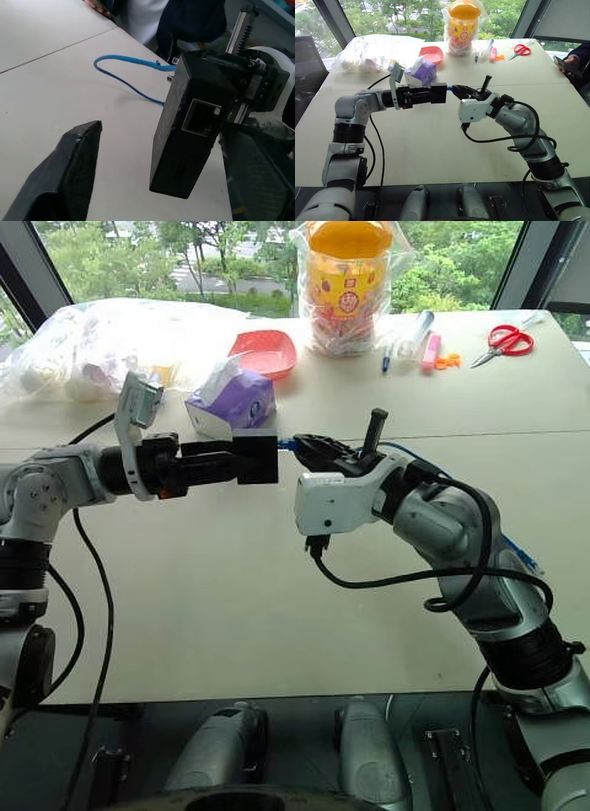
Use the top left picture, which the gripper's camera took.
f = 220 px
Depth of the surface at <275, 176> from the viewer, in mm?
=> About 64 mm.
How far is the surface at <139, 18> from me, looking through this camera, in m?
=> About 0.816 m.
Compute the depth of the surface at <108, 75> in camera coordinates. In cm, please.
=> About 42.4 cm.
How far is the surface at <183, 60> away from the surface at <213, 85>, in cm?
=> About 2.7 cm.
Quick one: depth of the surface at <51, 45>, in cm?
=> About 39.2 cm.
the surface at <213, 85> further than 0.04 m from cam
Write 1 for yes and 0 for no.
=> 1
